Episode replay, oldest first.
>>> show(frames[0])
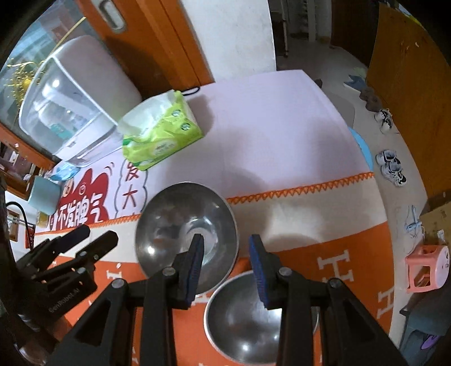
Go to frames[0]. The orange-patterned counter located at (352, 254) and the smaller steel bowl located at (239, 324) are 162 mm apart.
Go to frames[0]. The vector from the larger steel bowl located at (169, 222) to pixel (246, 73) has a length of 375 mm.
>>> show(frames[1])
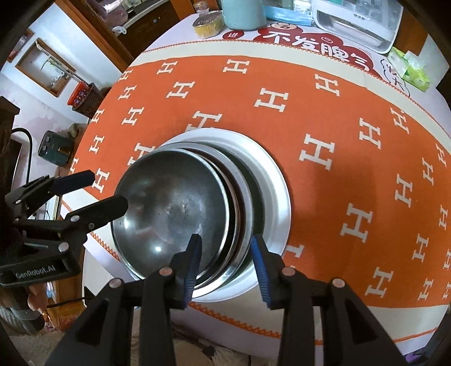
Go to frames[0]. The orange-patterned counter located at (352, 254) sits 169 mm from the camera.
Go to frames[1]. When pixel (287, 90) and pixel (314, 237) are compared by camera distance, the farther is pixel (287, 90).
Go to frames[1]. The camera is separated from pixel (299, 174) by 208 mm.
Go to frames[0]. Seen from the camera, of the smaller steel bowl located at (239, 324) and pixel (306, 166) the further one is pixel (306, 166).
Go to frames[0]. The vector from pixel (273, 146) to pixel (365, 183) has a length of 155 mm.
